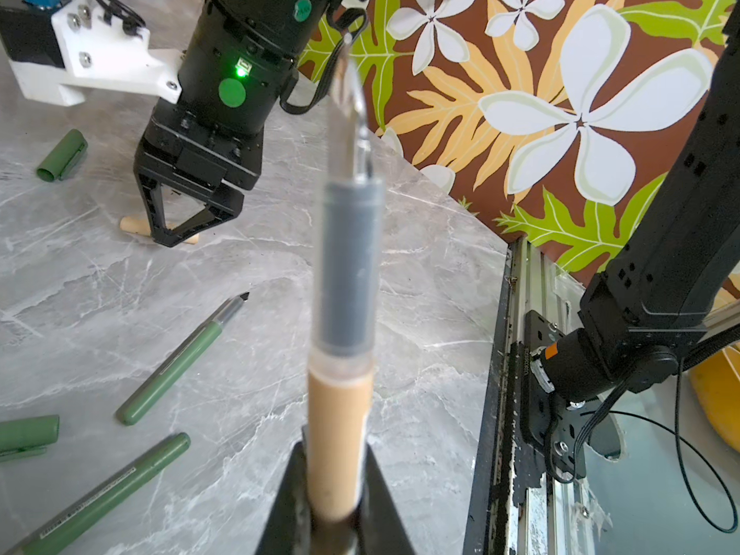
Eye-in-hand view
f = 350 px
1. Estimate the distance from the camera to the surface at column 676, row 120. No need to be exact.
Roughly 528 mm.
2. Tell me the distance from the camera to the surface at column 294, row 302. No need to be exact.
Around 314 mm.
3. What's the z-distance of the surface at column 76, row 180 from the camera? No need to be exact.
The camera is 260 mm from the surface at column 76, row 180.
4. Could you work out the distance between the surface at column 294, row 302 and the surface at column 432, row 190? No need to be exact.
Somewhere around 375 mm.
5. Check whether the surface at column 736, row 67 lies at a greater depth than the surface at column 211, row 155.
yep
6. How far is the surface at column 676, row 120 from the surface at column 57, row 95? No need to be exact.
Best guess: 696 mm.
